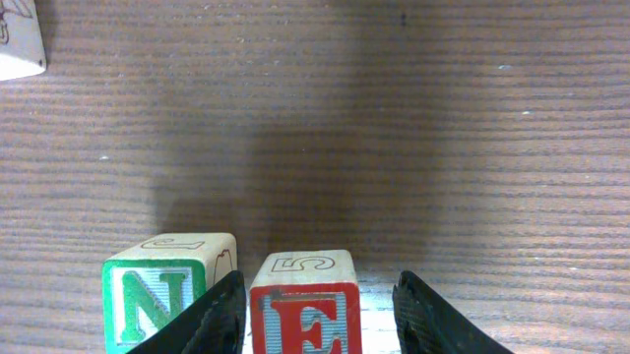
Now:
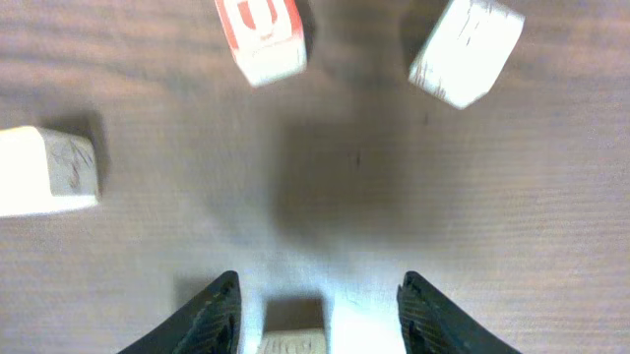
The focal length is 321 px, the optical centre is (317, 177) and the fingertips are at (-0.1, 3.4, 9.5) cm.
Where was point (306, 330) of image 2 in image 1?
[327, 250]
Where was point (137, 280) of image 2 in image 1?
[105, 181]
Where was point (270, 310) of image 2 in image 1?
[276, 233]
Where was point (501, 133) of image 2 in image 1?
out of view
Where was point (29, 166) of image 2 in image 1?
out of view
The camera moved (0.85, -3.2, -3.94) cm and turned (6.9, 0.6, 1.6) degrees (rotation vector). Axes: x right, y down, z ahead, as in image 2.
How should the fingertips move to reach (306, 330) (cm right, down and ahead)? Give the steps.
Same point in image 1: (327, 250)
Lens distortion: small
Corrected for the turn = (327, 250) rotated by (-6.9, -0.6, -1.6) degrees = (327, 292)
Parallax in y = 292 - 330 = -38 px
Pixels from centre = 292 - 177 = 115 px
Depth = (focal length * move down - pixels from centre * move ahead) / parallax = (321 * (-3.2) - 115 * (-3.94)) / (-38) = (-1027.2 - (-453.1)) / (-38) = -574.1 / (-38) = 15.1 cm
Right of the camera = (x - centre x) * depth / focal length = (306 - 317) * 15.1 / 321 = -0.5 cm
Down from the camera = (y - centre y) * depth / focal length = (330 - 177) * 15.1 / 321 = 7.2 cm
Offset = (right, down, depth) - fingertips = (-0.5, 7.2, 15.1) - (-0.1, 3.4, 9.5) = (-0.4, 3.8, 5.6) cm
Between the fingers? no
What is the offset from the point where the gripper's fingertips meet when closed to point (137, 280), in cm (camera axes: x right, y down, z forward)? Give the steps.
Same point in image 1: (105, 181)
Lens distortion: small
Corrected for the turn = (105, 181) rotated by (-6.9, -0.6, -1.6) degrees = (99, 226)
Parallax in y = 226 - 280 = -54 px
Pixels from centre = 226 - 177 = 49 px
Depth = (focal length * move down - pixels from centre * move ahead) / parallax = (321 * (-3.2) - 49 * (-3.94)) / (-54) = (-1027.2 - (-193.06)) / (-54) = -834.14 / (-54) = 15.4 cm
Right of the camera = (x - centre x) * depth / focal length = (137 - 317) * 15.4 / 321 = -8.6 cm
Down from the camera = (y - centre y) * depth / focal length = (280 - 177) * 15.4 / 321 = 4.9 cm
Offset = (right, down, depth) - fingertips = (-8.6, 4.9, 15.4) - (-0.1, 3.4, 9.5) = (-8.5, 1.5, 5.9) cm
Between the fingers? no
